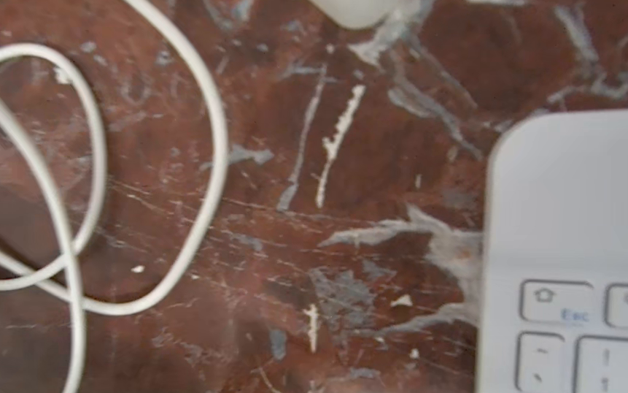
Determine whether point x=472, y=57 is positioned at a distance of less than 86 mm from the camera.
no
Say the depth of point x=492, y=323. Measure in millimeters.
137 mm
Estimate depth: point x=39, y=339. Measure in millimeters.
156 mm
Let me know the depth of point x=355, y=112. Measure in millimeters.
142 mm
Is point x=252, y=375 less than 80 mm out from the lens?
no
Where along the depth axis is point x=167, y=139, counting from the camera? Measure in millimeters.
149 mm
